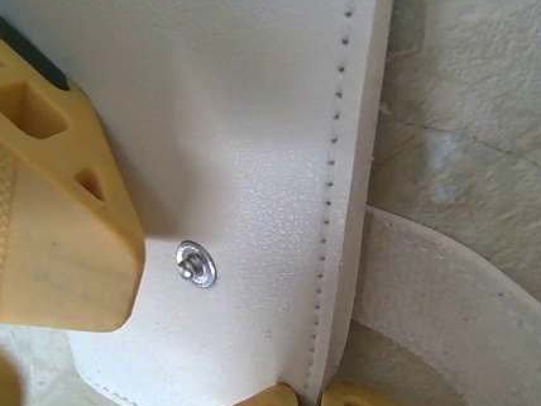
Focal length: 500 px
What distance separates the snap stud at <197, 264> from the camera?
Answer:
It's 0.096 m away.
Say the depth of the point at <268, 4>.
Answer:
Approximately 0.069 m.
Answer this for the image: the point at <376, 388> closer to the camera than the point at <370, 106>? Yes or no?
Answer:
No.
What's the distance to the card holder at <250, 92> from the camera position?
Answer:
Maybe 0.075 m.
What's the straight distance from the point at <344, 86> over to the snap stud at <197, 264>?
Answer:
It's about 0.046 m.
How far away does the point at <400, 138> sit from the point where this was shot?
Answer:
0.070 m.
